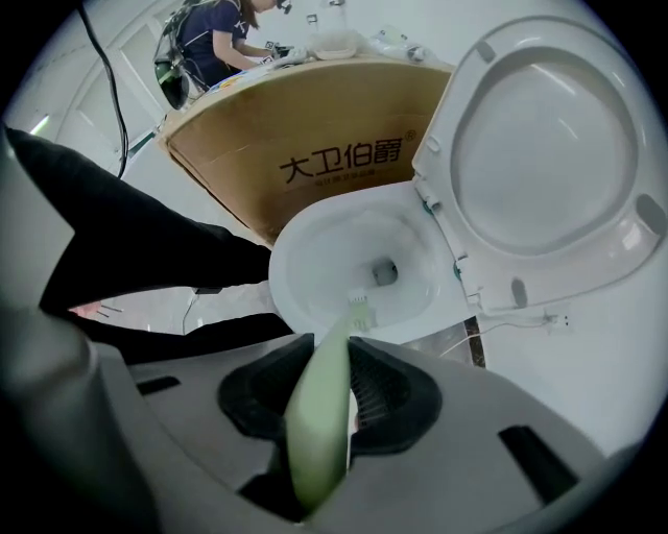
Prompt: So how far away from us is point (407, 129) in this picture?
Options: 3.8 cm | 7.7 cm | 31.9 cm | 15.6 cm
Response: 31.9 cm

Prompt: point (439, 287) or point (401, 174) nearer to camera
Options: point (439, 287) | point (401, 174)
Response: point (439, 287)

Prompt: Estimate depth: the toilet bowl at (313, 273).
Options: 41.9 cm | 19.7 cm
Response: 41.9 cm

Prompt: Give me the depth of the brown cardboard box at (240, 155).
Options: 47.4 cm | 30.2 cm
Response: 30.2 cm

Prompt: Point (432, 246) vs point (337, 217): is the first one nearer the camera?
Options: No | Yes
Response: Yes

Prompt: which one closer to camera, point (426, 285) or point (410, 325)?
Options: point (426, 285) | point (410, 325)
Response: point (410, 325)

